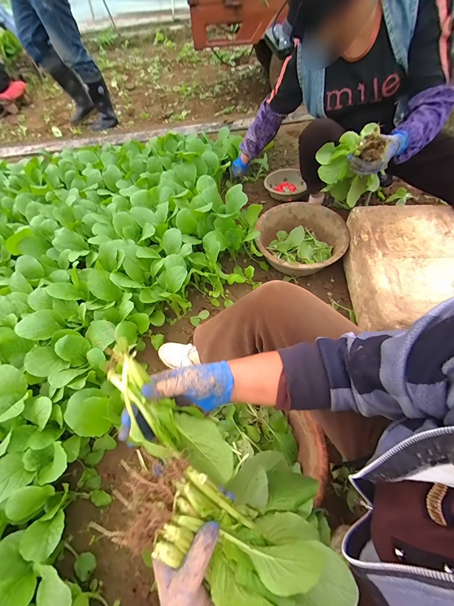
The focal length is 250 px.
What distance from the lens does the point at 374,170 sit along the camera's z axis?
0.733 m

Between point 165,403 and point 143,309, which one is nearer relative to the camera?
point 165,403

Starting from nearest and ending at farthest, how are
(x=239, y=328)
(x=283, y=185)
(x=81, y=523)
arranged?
(x=239, y=328)
(x=81, y=523)
(x=283, y=185)

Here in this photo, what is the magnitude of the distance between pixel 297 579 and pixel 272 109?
4.249 ft

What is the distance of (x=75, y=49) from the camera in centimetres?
144.9

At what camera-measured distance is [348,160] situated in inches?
28.42

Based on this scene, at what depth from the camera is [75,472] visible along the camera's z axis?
0.690 metres

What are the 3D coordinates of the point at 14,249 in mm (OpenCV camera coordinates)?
(-807, -204, 952)

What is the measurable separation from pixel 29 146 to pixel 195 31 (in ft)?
3.988

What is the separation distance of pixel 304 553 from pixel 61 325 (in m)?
0.817

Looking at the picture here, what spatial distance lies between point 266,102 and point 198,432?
1149mm

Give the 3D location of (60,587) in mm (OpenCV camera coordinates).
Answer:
(-294, 501, 443)

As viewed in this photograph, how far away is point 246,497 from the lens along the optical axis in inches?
13.04

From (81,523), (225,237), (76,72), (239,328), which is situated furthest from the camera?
(76,72)

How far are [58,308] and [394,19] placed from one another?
3.961ft

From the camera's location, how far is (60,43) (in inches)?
56.59

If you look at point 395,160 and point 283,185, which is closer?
point 395,160

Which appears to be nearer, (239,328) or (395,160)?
(239,328)

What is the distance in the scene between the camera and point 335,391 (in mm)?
352

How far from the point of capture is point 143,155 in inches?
50.27

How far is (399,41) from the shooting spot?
0.662 meters

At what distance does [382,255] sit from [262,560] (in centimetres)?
81.2

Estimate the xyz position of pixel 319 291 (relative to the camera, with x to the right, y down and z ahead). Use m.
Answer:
(0.363, -0.044, 0.982)
